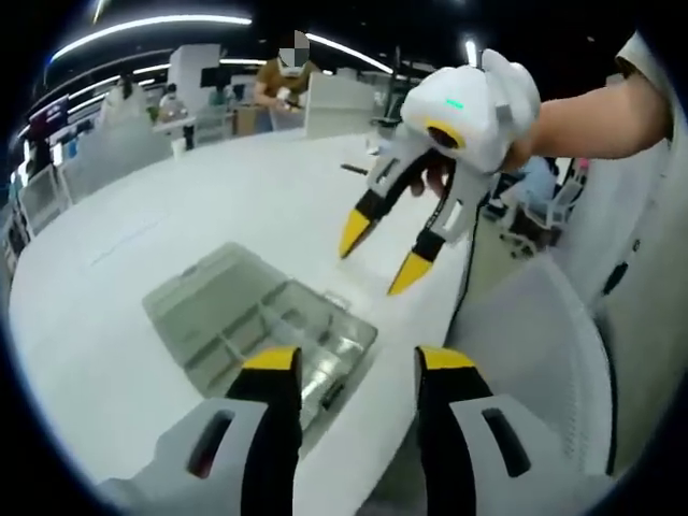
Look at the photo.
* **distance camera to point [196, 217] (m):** 0.39
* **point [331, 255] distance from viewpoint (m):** 0.37
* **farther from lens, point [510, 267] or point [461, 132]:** point [510, 267]
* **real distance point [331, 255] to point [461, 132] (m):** 0.29
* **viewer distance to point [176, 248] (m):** 0.31
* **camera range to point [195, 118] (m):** 1.89
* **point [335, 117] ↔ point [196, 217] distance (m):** 1.07
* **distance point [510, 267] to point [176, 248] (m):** 2.43
